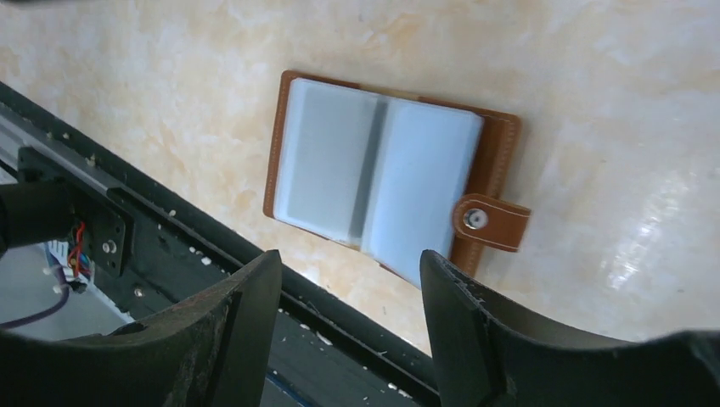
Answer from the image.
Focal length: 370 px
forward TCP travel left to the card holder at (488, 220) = 2 centimetres
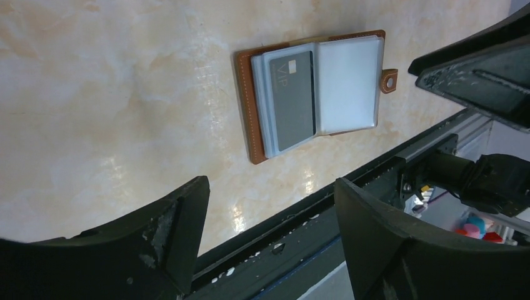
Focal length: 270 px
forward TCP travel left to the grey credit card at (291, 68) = 13 centimetres
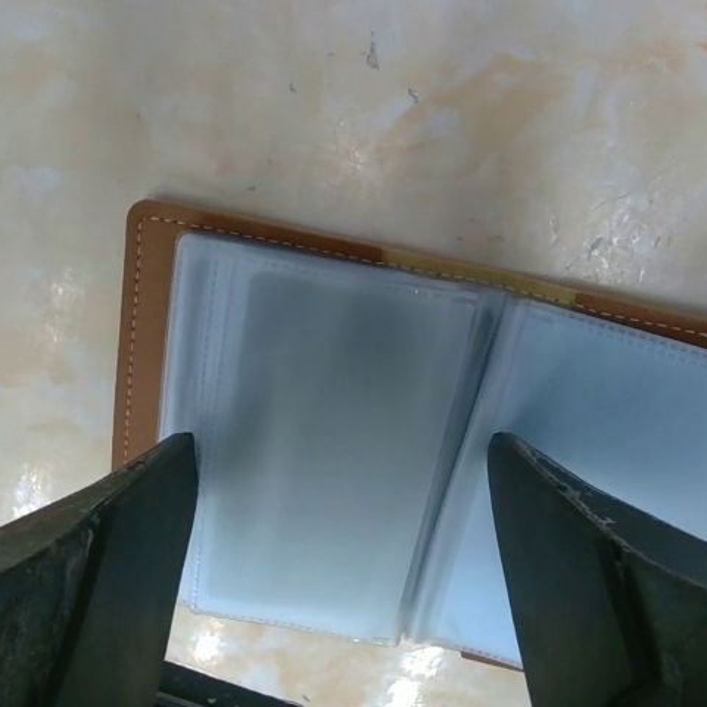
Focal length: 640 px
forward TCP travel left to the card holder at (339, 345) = 1 centimetre
